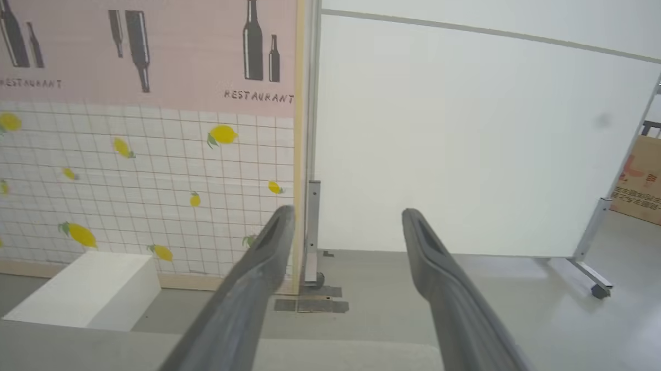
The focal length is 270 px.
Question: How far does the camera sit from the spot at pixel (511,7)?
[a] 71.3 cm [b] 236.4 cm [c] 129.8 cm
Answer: a

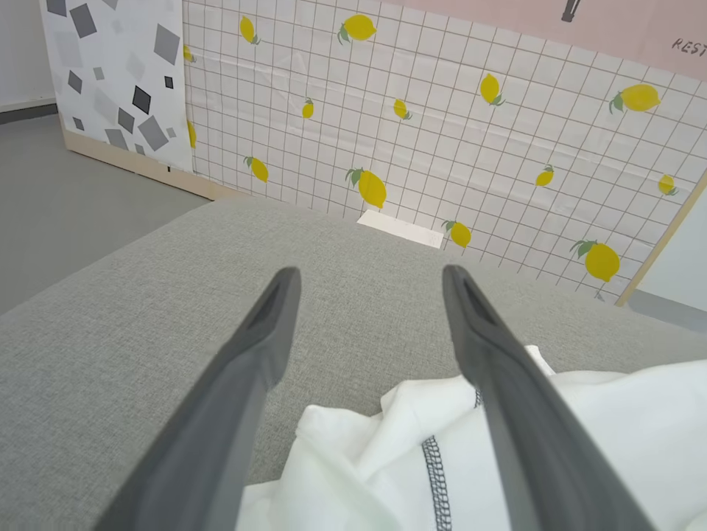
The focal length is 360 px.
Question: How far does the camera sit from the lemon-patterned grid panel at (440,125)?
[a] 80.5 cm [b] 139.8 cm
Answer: a

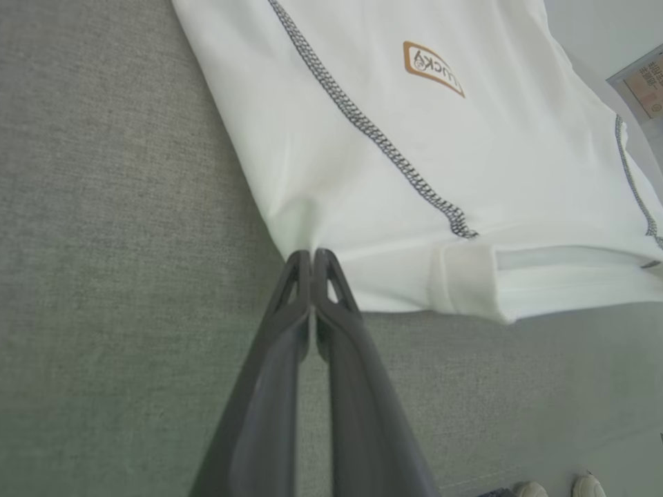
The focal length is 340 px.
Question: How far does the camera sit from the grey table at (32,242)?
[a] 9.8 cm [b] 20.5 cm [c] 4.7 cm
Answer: a

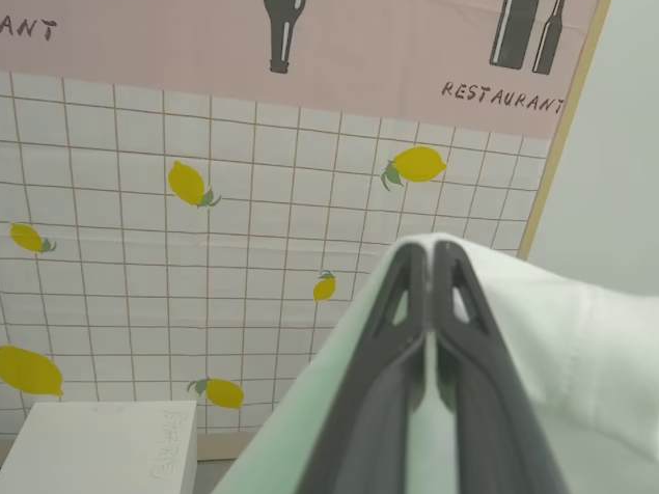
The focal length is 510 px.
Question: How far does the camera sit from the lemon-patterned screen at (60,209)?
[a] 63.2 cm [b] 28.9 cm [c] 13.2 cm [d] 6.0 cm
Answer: a

